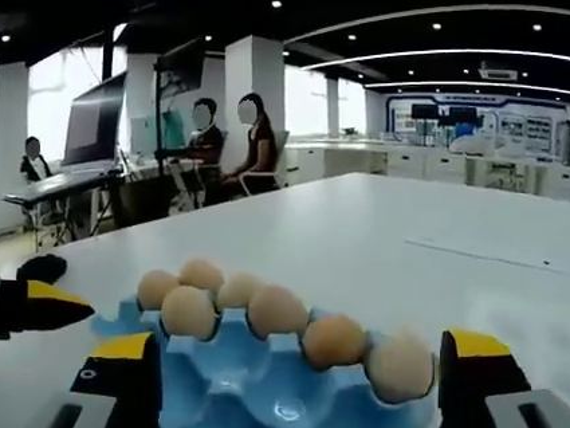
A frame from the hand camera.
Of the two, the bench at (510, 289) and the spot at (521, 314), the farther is the bench at (510, 289).
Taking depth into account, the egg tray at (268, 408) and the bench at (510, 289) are 301 millimetres apart.
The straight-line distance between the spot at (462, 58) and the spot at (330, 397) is 6838 millimetres.
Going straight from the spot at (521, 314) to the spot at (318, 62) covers 6320 millimetres.
